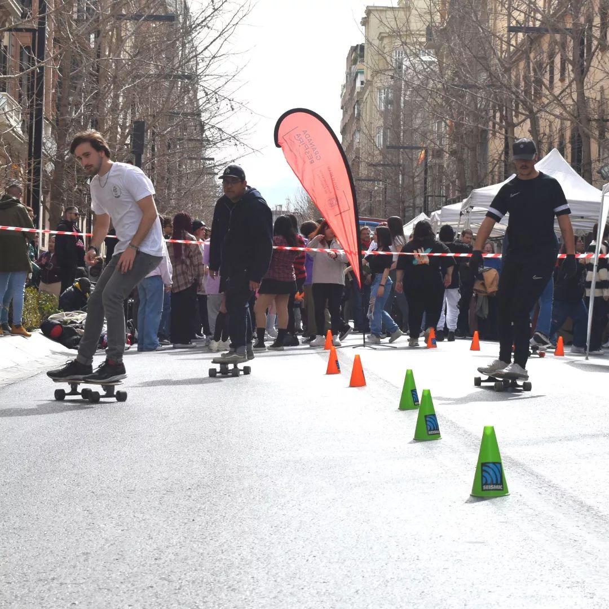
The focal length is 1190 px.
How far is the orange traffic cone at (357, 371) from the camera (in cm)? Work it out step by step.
Opposite edges: (357, 354), (357, 387)
True size: about 29.5 cm
Size in pixels = 387 - 354 = 33 px
Distance = focal length * true size / size in pixels = 1190 * 29.5 / 33 = 1063.8 cm
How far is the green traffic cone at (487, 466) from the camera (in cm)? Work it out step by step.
Opposite edges: (489, 425), (489, 498)
True size: about 32.3 cm
Size in pixels = 498 - 425 = 73 px
Distance = focal length * true size / size in pixels = 1190 * 32.3 / 73 = 526.5 cm
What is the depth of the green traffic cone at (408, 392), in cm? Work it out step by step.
Opposite edges: (411, 369), (403, 410)
True size: about 30.7 cm
Size in pixels = sqrt((411 - 403)^2 + (410 - 369)^2) = 42 px
Distance = focal length * true size / size in pixels = 1190 * 30.7 / 42 = 869.8 cm
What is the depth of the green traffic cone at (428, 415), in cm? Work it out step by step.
Opposite edges: (429, 389), (420, 441)
True size: about 31.2 cm
Size in pixels = sqrt((429 - 420)^2 + (441 - 389)^2) = 53 px
Distance = focal length * true size / size in pixels = 1190 * 31.2 / 53 = 700.5 cm
